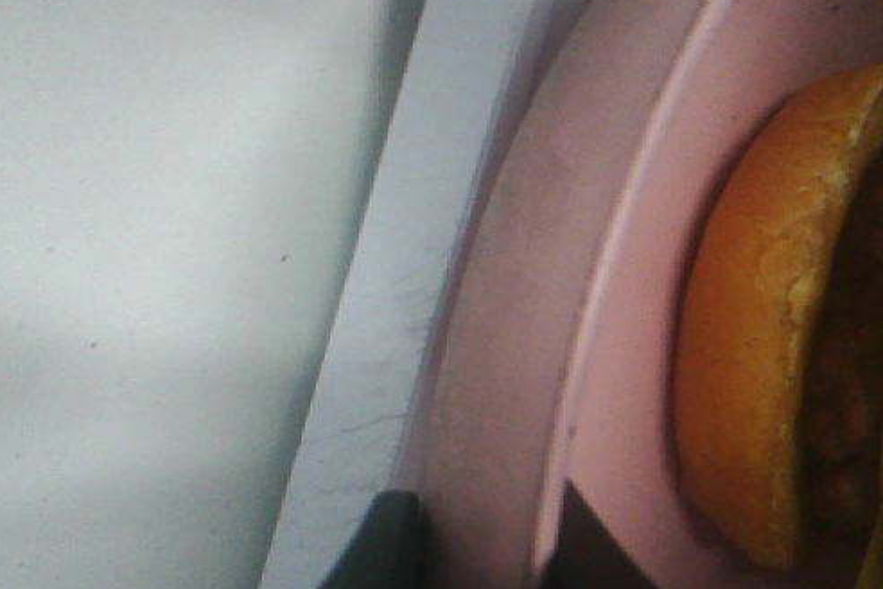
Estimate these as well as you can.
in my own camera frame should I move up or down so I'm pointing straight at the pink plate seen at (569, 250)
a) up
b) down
a
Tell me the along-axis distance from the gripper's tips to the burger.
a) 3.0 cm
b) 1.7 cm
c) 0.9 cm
a
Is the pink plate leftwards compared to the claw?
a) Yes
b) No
b
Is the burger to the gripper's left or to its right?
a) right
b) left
a
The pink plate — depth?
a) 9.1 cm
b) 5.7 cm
a
